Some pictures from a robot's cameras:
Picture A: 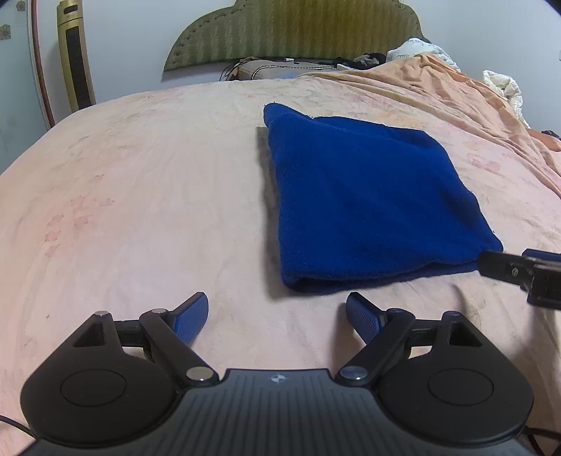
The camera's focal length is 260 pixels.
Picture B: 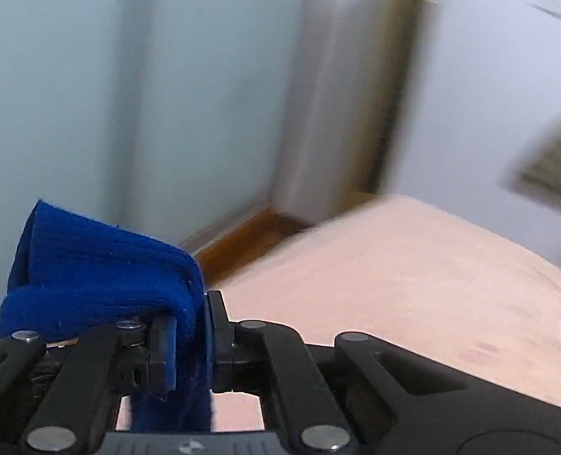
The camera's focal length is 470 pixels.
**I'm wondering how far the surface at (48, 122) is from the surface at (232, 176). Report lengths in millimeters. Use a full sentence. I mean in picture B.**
Between the surface at (232, 176) and the surface at (48, 122), the distance is 644mm.

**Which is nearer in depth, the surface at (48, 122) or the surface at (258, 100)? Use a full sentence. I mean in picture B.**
In the comparison between the surface at (48, 122) and the surface at (258, 100), the closer to the camera is the surface at (48, 122).

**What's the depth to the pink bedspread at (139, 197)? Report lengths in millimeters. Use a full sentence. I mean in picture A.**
From where the picture was taken, the pink bedspread at (139, 197) is about 236mm away.

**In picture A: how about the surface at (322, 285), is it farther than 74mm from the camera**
Yes.

